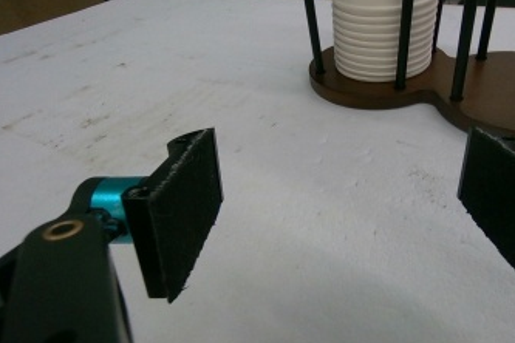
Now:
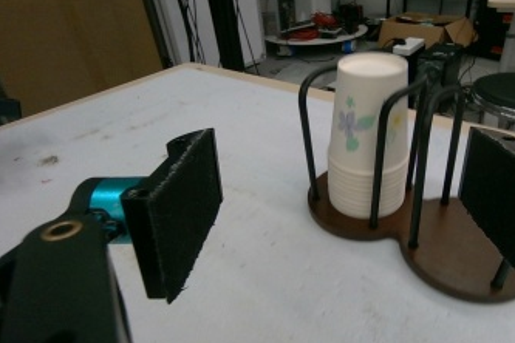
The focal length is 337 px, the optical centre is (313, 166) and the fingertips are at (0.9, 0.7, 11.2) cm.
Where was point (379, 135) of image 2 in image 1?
out of view
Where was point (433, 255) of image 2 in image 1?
[485, 105]
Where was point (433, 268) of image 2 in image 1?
[489, 116]
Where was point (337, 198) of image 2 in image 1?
[350, 60]
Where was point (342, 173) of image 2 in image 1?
[356, 17]
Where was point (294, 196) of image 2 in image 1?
[291, 80]
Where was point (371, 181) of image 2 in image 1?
[399, 19]
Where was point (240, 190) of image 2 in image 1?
[223, 82]
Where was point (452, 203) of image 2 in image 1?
[489, 57]
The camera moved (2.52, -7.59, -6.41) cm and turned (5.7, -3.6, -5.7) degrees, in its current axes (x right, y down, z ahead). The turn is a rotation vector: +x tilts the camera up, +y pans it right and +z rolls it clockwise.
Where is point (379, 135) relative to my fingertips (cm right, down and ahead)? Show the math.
Same point in image 1: out of view, so can't triangulate
Depth ≈ 23.8 cm
Right of the camera = (x − centre x) × depth ÷ focal length = (379 − 313) × 23.8 ÷ 337 = 4.7 cm
Down from the camera = (y − centre y) × depth ÷ focal length = (135 − 166) × 23.8 ÷ 337 = -2.2 cm
Offset = (right, down, depth) − fingertips = (4.7, -2.2, 23.8) − (0.9, 0.7, 11.2) = (3.8, -2.9, 12.6) cm
Between the fingers? no
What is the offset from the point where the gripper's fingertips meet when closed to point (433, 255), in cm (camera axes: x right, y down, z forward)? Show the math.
Same point in image 1: (485, 105)
Lens distortion: small
Corrected for the turn = (485, 105) rotated by (-5.7, 3.6, 5.7) degrees = (514, 156)
Disparity in y = 156 − 255 = -99 px
Pixels from centre = 156 − 166 = -10 px
Depth = (focal length × move down − pixels from centre × move ahead) ÷ disparity = (337 × (-7.59) − (-10) × (-6.41)) ÷ (-99) = (-2557.83 − 64.1) ÷ (-99) = -2621.93 ÷ (-99) = 26.5 cm
Right of the camera = (x − centre x) × depth ÷ focal length = (433 − 313) × 26.5 ÷ 337 = 9.4 cm
Down from the camera = (y − centre y) × depth ÷ focal length = (255 − 166) × 26.5 ÷ 337 = 7.0 cm
Offset = (right, down, depth) − fingertips = (9.4, 7.0, 26.5) − (0.9, 0.7, 11.2) = (8.5, 6.3, 15.3) cm
Between the fingers? no
